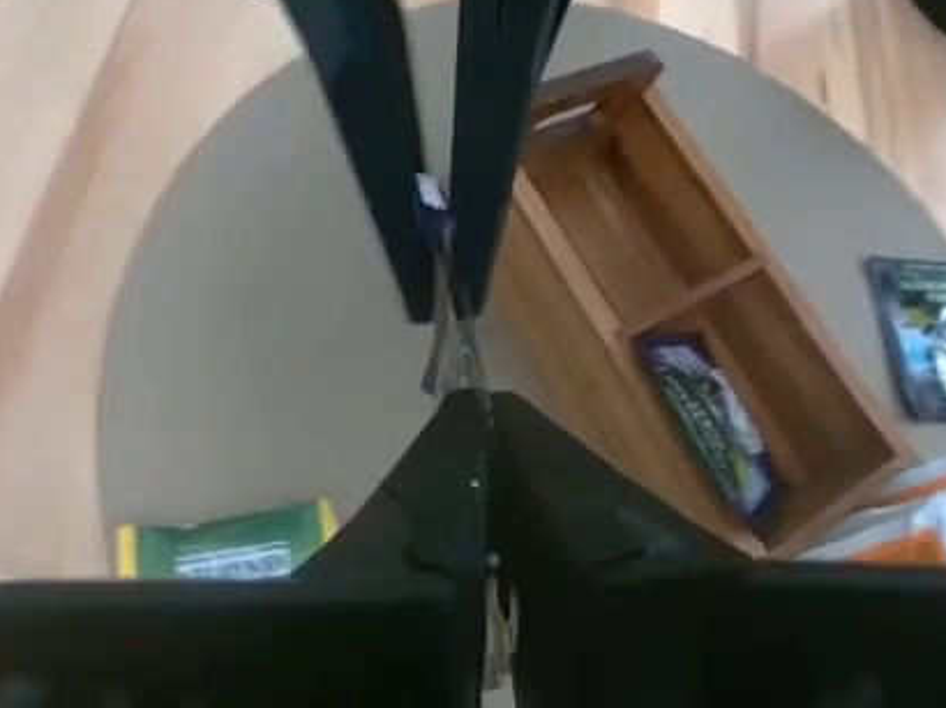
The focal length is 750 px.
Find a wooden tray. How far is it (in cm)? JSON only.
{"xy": [725, 305], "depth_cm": 26.5}
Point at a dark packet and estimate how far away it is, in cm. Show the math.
Position in the image: (700, 413)
Edge pixels: (664, 332), (771, 524)
Size in pixels = √((771 - 664)² + (524 - 332)²) = 220 px
True size ≈ 6.4 cm
Distance from the camera = focal length · true size / size in pixels = 750 · 6.4 / 220 = 21.8 cm
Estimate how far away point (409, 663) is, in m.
0.036
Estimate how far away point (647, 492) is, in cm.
7.4
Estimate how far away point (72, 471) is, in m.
0.227
